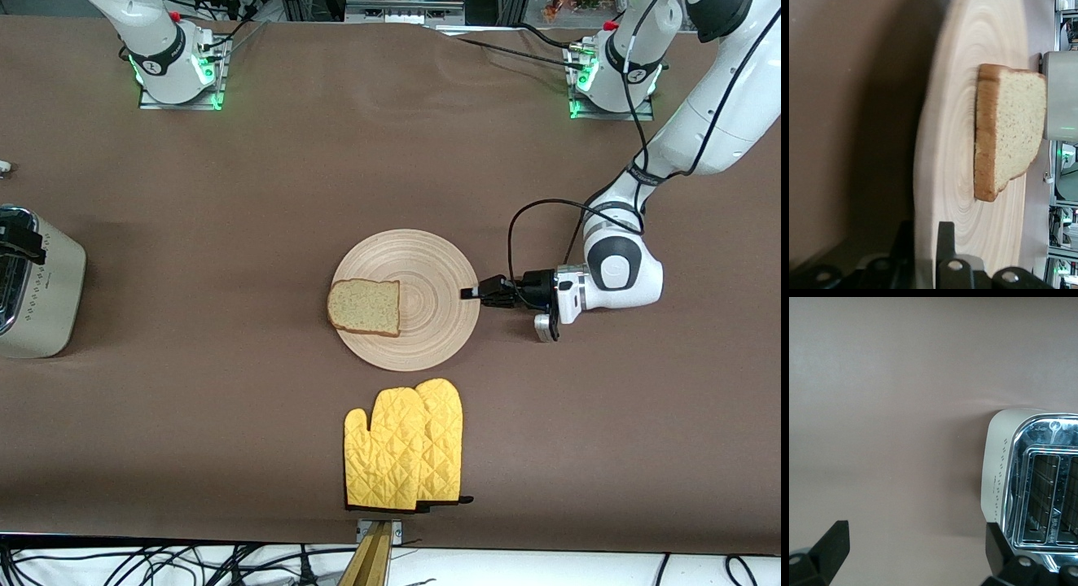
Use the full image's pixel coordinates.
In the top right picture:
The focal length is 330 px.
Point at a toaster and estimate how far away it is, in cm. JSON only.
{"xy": [1077, 96], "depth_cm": 87.6}
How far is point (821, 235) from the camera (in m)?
0.132
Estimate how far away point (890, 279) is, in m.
0.110
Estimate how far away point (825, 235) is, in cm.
13.4
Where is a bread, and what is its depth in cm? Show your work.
Pixel: (1009, 125)
Edge pixels: (1009, 180), (1011, 67)
Apparent size = √((1011 - 1009)² + (180 - 67)²) = 113 px
Actual size ≈ 9.3 cm
Distance from the camera = focal length × actual size / apparent size = 330 × 9.3 / 113 = 27.2 cm
